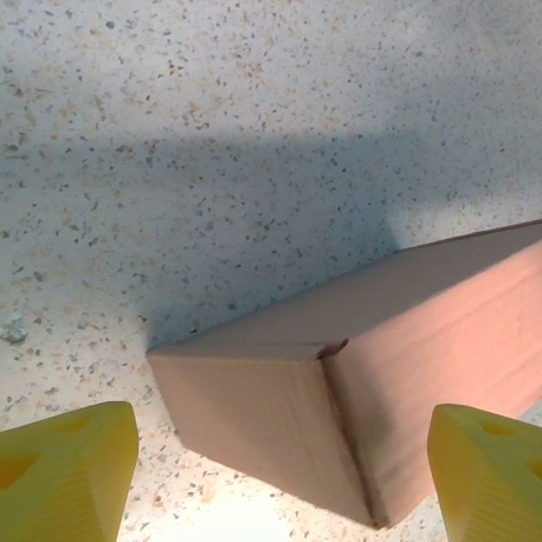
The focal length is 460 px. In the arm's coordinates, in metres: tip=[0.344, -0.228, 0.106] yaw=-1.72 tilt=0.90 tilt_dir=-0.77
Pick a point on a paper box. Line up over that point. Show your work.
Paper box: pixel (311, 394)
Going straight down, the gripper lands at: (130, 395)
Offset right in the picture ~ 0.008 m
Offset up in the picture ~ 0.006 m
Picture right, in the arm's axes = (cos(yaw), sin(yaw)) = (cos(-1.72), sin(-1.72)) = (-0.149, -0.989)
Picture up, in the arm's axes = (-sin(yaw), cos(yaw)) = (0.989, -0.149)
Move = offset right * picture right + offset up * picture up = 0.008 * (-0.149, -0.989) + 0.006 * (0.989, -0.149) = (0.005, -0.009) m
Target = tip + move = (0.344, -0.228) + (0.005, -0.009) = (0.349, -0.237) m
Distance to move = sqrt(0.005**2 + (-0.009)**2) = 0.010 m
Lined up before the move (within 0.02 m)? 0.010 < 0.02, so yes
